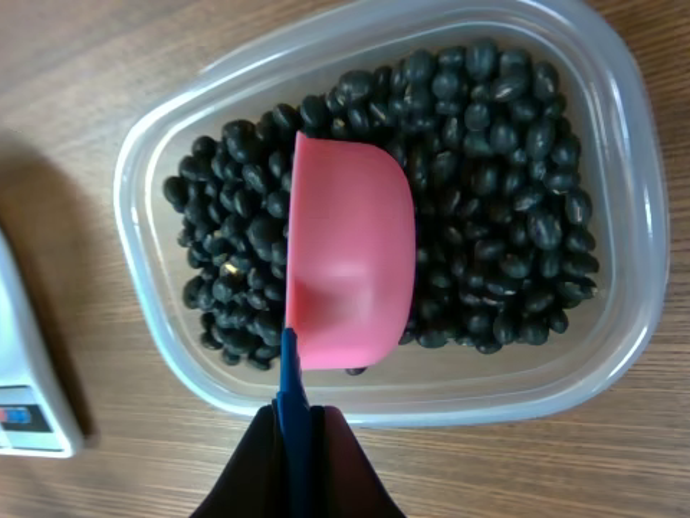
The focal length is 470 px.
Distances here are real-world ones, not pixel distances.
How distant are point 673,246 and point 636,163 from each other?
8.5 centimetres

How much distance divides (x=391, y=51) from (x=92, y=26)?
187 millimetres

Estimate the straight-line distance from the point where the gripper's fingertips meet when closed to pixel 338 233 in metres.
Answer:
0.052

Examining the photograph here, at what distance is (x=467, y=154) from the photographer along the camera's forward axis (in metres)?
0.145

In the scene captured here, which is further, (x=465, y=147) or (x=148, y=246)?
(x=148, y=246)

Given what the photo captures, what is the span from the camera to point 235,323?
0.565ft

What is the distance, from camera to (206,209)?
0.169 meters

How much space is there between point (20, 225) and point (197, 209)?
0.662 ft

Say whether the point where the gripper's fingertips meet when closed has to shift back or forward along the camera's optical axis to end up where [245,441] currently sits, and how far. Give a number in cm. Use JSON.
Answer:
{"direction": "back", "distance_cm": 1.9}

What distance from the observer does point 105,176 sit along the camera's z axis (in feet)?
0.834

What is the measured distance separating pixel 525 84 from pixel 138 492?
34.5 cm

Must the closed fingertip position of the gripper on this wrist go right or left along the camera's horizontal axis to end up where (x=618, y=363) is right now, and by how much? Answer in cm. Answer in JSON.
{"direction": "right", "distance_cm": 7.6}

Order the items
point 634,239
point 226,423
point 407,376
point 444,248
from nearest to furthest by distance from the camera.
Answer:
point 634,239
point 444,248
point 407,376
point 226,423

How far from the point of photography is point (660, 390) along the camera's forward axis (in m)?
0.189

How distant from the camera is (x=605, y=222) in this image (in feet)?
0.418

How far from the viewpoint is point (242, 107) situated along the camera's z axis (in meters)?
0.153

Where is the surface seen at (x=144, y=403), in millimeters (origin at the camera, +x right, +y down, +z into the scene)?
(-131, 94, 292)

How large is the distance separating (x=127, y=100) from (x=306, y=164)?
16.1 centimetres

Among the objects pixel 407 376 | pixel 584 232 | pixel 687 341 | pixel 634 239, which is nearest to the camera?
pixel 634 239

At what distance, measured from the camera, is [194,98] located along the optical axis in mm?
144

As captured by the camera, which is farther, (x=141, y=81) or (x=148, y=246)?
(x=141, y=81)

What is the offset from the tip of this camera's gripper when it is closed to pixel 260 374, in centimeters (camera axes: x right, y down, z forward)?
(-2.3, 0.9, 8.1)

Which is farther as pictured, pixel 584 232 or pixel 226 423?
pixel 226 423

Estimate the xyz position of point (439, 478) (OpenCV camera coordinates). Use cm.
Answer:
(4.5, 10.7, 23.2)

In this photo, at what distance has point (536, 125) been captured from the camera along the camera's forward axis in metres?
0.132

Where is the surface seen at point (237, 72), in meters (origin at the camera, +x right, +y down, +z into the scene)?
(-0.032, -0.055, 0.136)

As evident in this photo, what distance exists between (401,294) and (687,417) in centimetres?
13.6
